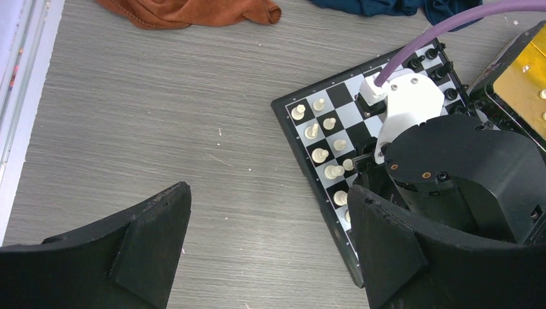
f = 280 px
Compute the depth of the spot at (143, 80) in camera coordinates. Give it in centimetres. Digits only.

38.8

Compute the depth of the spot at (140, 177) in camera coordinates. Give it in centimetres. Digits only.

37.1

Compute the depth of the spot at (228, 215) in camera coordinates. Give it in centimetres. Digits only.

37.7

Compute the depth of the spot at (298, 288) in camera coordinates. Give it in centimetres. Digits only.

37.5

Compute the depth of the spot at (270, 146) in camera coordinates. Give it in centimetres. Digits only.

39.6

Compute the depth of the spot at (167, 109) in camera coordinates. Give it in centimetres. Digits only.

38.7

